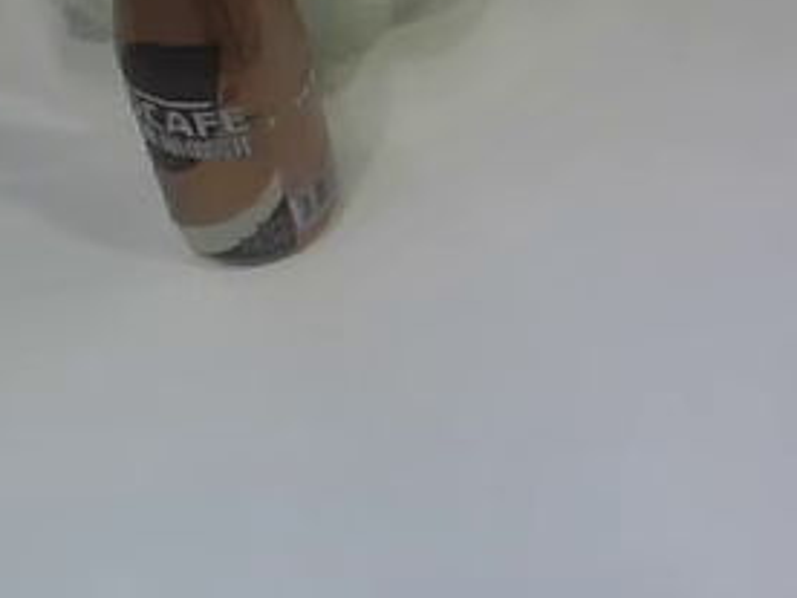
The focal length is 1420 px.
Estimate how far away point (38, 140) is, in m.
0.529
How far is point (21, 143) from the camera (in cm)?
53.0
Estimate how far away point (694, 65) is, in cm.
51.6
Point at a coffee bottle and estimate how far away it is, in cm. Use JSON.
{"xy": [209, 18], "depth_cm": 40.7}
